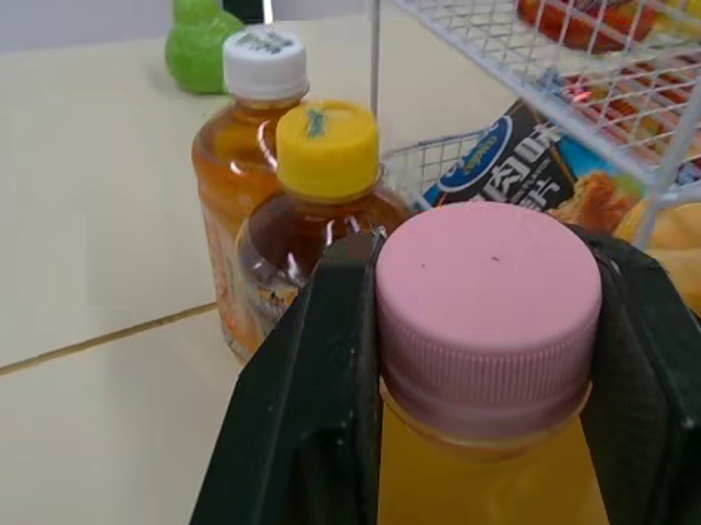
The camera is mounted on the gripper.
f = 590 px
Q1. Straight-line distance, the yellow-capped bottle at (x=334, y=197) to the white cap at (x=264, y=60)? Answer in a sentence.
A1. The straight-line distance between the yellow-capped bottle at (x=334, y=197) and the white cap at (x=264, y=60) is 6.5 centimeters.

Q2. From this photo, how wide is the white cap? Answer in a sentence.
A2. Measured across, the white cap comes to 2.7 centimeters.

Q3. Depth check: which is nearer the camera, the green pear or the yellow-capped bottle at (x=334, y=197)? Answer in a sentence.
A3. Of the green pear and the yellow-capped bottle at (x=334, y=197), the one in front from the camera's view is the yellow-capped bottle.

